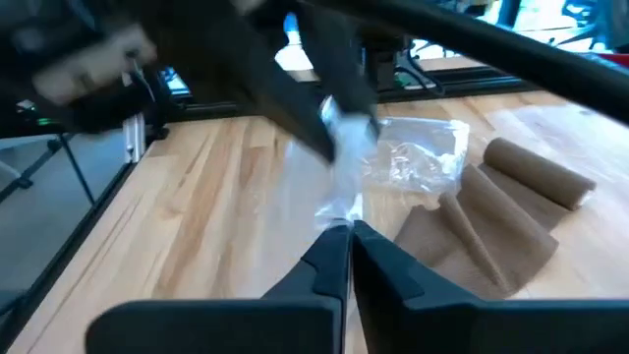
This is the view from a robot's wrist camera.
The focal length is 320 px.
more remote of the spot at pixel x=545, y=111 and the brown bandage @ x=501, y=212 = the spot at pixel x=545, y=111
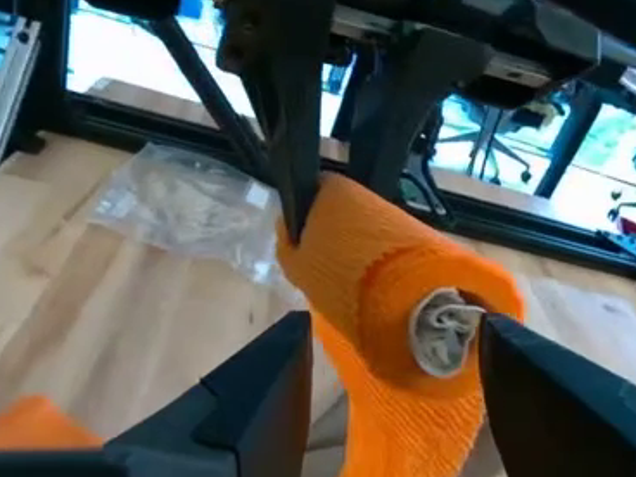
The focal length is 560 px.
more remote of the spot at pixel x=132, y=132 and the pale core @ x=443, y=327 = the spot at pixel x=132, y=132
